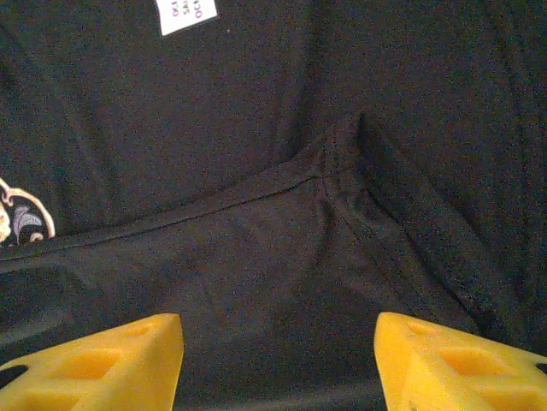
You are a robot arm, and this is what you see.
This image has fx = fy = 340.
Question: how far away is the small white label from the gripper's fingertips in x, y and z? use metres and camera axes x right, y down, z forward, measuring from the fingertips.
Answer: (-0.051, -0.134, 0.081)

